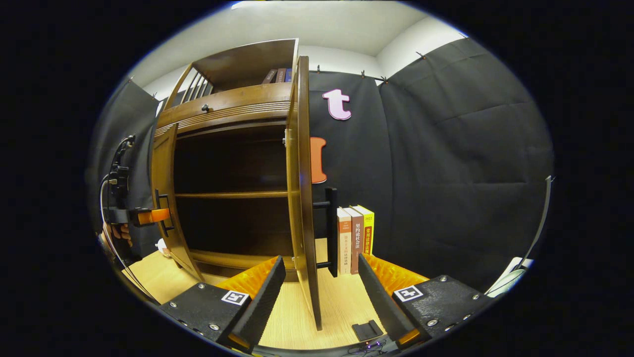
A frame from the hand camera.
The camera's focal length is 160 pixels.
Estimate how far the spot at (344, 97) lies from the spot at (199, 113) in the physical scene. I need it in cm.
Approximately 112.9 cm.

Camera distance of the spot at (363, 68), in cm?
134.1 cm or so.

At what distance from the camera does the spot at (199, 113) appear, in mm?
It's roughly 400 mm from the lens.

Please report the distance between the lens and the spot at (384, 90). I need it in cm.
Approximately 122.7 cm.

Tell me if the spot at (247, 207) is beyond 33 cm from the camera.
Yep.

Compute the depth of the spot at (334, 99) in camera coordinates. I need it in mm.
Roughly 1142 mm from the viewpoint.

